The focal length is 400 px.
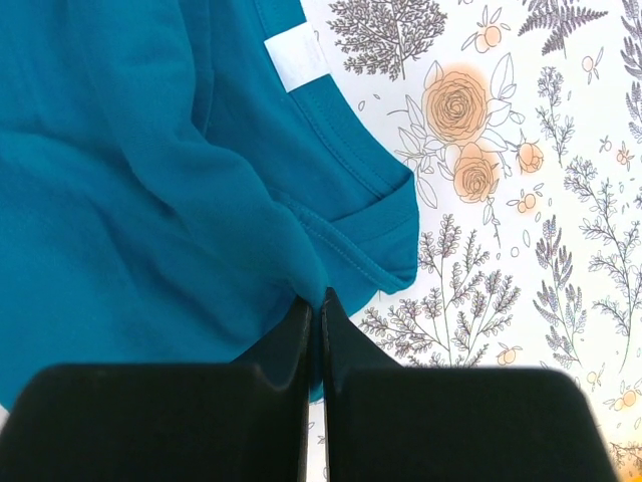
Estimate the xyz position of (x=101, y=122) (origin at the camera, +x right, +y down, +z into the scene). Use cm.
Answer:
(-9.2, -5.2, 16.3)

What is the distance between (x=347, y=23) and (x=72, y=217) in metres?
0.16

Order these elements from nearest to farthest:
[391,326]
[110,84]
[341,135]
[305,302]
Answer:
[305,302] < [110,84] < [341,135] < [391,326]

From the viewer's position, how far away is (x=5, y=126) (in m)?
0.16

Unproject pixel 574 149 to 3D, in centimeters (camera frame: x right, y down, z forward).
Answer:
(15.6, -5.9, 24.0)

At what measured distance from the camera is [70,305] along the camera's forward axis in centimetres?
17.4

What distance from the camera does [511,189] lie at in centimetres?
23.5

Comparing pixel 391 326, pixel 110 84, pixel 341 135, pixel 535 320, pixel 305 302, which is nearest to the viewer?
pixel 305 302

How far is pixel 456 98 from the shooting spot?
21.8 centimetres

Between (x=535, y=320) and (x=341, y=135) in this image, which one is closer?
(x=341, y=135)

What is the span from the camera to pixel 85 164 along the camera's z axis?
6.48 inches

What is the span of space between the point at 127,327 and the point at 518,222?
0.22 m

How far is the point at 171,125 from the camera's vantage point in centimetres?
15.3

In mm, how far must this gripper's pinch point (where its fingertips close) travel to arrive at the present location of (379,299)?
86

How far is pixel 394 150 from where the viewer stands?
8.44 inches

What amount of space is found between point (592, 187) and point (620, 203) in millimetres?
26

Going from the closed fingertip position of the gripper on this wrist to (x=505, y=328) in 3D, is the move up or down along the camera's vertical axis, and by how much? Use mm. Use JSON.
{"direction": "down", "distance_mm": 34}

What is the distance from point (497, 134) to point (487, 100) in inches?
0.78

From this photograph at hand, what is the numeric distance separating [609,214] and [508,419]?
0.935ft

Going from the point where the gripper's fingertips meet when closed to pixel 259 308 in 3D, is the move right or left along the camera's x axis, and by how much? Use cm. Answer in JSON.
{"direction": "left", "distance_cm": 2.7}

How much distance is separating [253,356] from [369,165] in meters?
0.15

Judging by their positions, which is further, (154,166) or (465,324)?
(465,324)

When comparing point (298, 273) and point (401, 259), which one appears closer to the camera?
point (298, 273)

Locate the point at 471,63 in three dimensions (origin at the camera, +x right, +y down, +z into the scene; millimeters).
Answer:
(83, -100, 216)

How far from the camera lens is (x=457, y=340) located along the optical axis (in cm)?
24.4

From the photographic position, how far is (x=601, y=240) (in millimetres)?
257

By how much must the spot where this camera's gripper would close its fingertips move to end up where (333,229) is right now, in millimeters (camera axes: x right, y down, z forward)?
(8, -28, 64)
